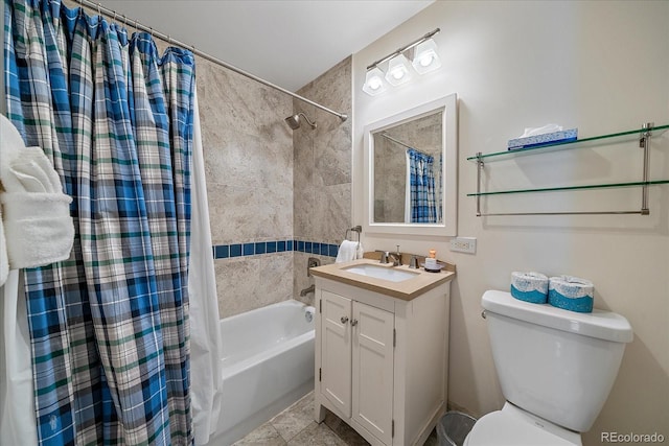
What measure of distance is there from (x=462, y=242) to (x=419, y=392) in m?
0.76

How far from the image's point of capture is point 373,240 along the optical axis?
1.72 metres

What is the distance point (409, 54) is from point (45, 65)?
166 cm

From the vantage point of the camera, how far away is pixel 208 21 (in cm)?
148

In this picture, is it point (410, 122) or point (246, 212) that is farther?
point (246, 212)

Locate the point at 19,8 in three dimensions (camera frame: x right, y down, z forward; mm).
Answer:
(-908, -618, 686)

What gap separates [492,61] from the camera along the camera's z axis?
3.90 feet

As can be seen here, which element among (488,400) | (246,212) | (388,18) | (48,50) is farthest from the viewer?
(246,212)

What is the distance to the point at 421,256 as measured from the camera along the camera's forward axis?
1455 millimetres

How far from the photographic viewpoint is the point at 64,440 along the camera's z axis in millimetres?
692

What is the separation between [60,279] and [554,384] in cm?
166

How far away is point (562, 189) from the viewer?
995 mm

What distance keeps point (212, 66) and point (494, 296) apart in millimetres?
2357

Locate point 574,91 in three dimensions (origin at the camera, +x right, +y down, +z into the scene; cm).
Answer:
(99, -55, 99)

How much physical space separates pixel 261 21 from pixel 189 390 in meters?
2.00

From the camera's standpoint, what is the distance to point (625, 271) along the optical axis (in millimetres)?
901

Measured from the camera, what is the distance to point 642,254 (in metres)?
0.87

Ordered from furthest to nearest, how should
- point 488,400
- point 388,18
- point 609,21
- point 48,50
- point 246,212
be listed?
point 246,212, point 388,18, point 488,400, point 609,21, point 48,50

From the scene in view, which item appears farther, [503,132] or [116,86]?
[503,132]

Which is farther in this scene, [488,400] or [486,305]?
[488,400]

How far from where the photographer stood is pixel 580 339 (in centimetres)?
82

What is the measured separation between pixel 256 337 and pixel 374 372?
136cm

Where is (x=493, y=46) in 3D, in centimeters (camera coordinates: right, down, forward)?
(79, -88, 118)
